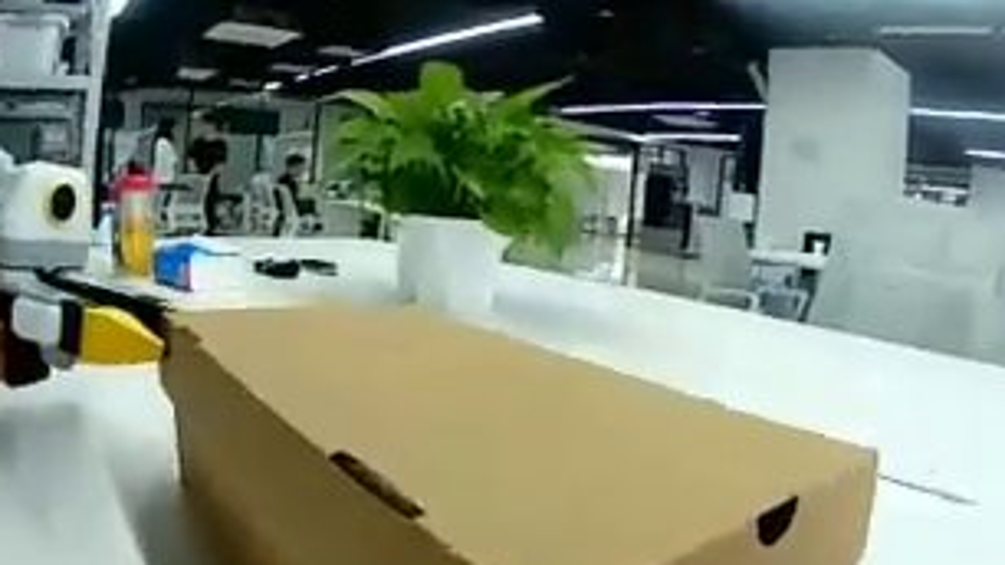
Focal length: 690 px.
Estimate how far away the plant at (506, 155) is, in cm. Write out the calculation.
Actual size ≈ 32.9 cm
Edge pixels: (354, 118), (590, 176)
Apparent size = sqrt((590 - 354)^2 + (176 - 118)^2) = 243 px
Distance from the camera = focal length * actual size / apparent size = 690 * 32.9 / 243 = 93.4 cm
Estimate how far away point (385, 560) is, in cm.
13.8
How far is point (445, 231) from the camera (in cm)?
87.8
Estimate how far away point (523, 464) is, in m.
0.161
